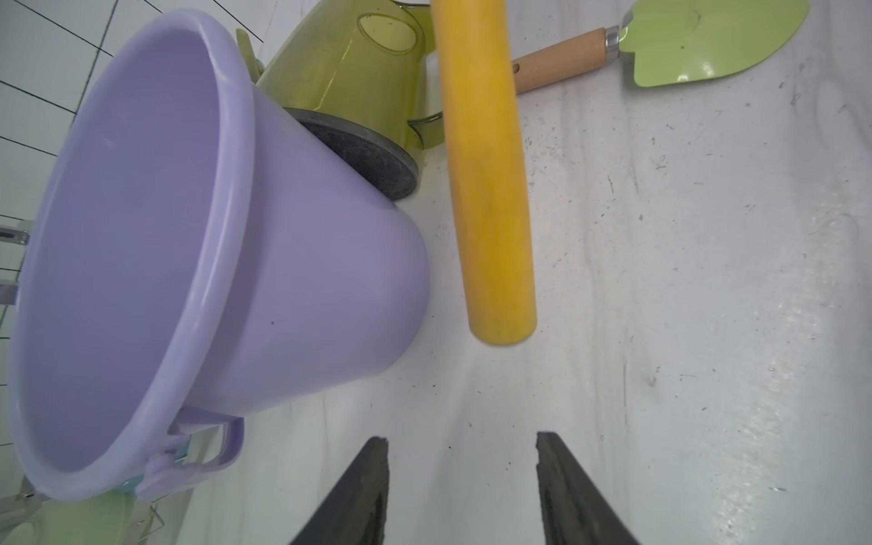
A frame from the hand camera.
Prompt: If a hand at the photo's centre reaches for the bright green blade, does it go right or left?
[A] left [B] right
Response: [B]

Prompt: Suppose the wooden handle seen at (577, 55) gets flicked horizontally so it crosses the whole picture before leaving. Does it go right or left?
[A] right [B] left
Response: [B]

